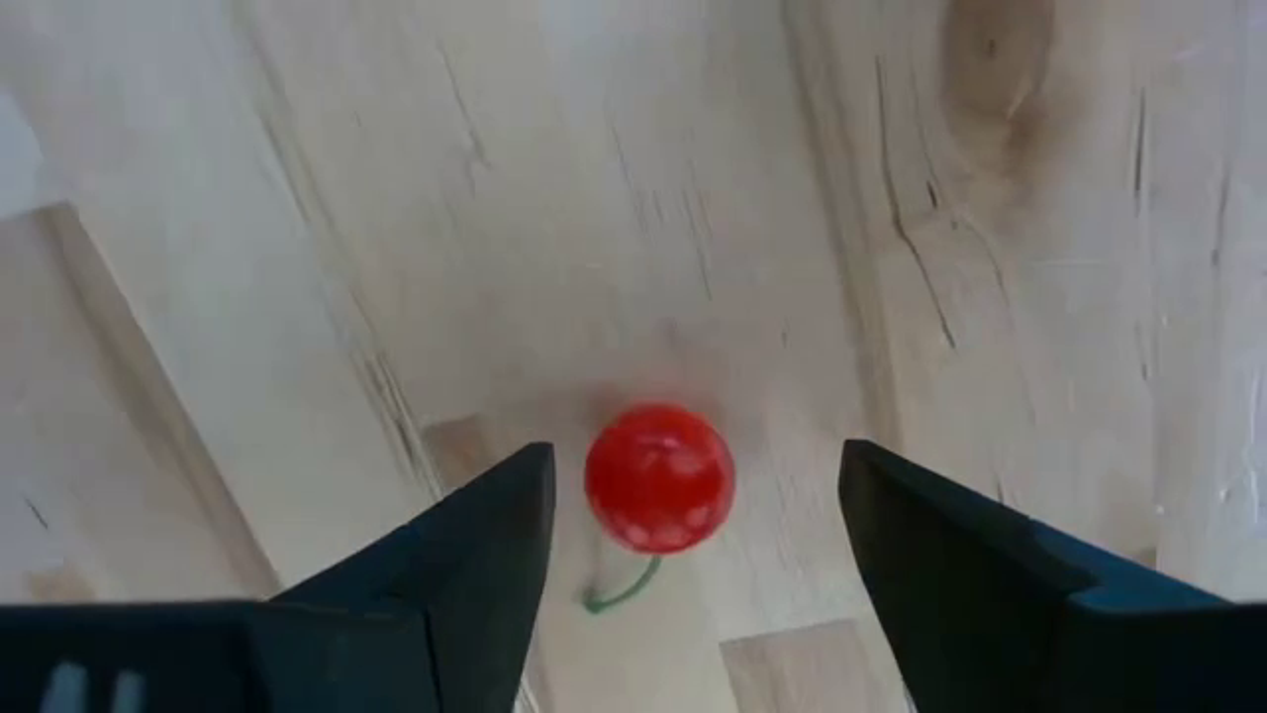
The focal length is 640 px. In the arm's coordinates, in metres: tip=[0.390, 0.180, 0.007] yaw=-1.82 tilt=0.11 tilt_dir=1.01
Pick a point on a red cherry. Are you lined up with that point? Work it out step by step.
Red cherry: at (658, 464)
Going straight down, the gripper lands at: (708, 467)
Gap right in the picture ≈ -0.008 m
Gap up in the picture ≈ 0.003 m
Picture right, in the arm's axes = (cos(yaw), sin(yaw)) = (cos(-1.82), sin(-1.82)) = (-0.247, -0.969)
Picture up, in the arm's axes = (-sin(yaw), cos(yaw)) = (0.969, -0.247)
Move = gap right × picture right + gap up × picture up = -0.008 × (-0.247, -0.969) + 0.003 × (0.969, -0.247) = (0.005, 0.007) m
Goal = tip + move = (0.390, 0.180) + (0.005, 0.007) = (0.395, 0.187) m
Length of the move = √(0.005² + 0.007²) = 0.009 m
Lined up (within 0.02 m)? 0.009 < 0.02, so yes
